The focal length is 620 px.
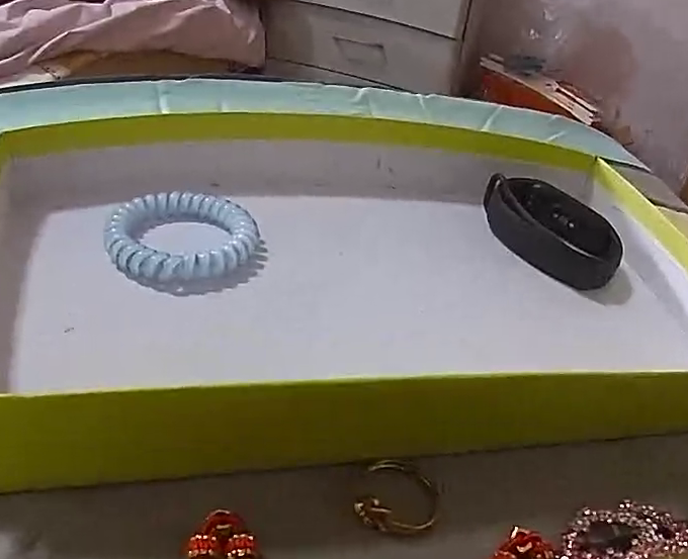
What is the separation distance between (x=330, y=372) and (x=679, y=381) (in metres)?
0.108

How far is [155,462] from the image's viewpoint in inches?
5.13

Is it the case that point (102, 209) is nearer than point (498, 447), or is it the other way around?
point (498, 447)

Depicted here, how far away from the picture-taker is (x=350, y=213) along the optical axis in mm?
253

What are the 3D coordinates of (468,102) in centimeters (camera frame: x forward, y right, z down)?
(41.0, 8.8, -12.4)

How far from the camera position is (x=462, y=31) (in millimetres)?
1130

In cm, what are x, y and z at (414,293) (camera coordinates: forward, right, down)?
(21.7, 2.4, 0.4)

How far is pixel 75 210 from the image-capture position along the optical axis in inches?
8.90

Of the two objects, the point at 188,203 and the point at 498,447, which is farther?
the point at 188,203

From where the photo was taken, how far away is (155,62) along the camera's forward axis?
0.956 m

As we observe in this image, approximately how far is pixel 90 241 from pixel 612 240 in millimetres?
220

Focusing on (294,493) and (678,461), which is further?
(678,461)

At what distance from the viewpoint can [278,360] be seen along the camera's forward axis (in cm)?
17.6

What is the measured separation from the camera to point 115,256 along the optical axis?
0.651 ft

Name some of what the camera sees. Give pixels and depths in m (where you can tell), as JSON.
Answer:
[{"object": "black band", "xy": [554, 230]}, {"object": "gold ring", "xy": [398, 500]}, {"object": "blue coil ring", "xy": [182, 241]}, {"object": "green tray", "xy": [302, 423], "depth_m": 0.135}]

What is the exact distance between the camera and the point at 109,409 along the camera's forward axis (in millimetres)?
116

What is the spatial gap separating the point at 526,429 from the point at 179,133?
0.170 meters

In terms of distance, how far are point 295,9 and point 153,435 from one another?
3.970 ft
